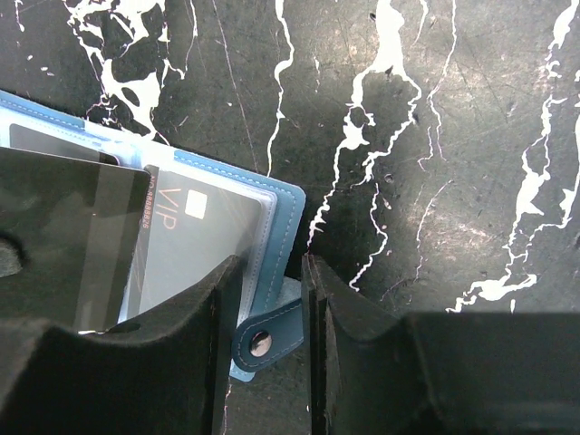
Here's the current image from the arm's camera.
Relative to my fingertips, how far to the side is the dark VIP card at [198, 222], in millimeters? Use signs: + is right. -31
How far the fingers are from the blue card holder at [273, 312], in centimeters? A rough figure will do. 2
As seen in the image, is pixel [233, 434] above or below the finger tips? below
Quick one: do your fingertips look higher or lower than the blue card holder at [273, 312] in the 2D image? higher
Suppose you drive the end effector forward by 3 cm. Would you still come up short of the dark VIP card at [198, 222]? no
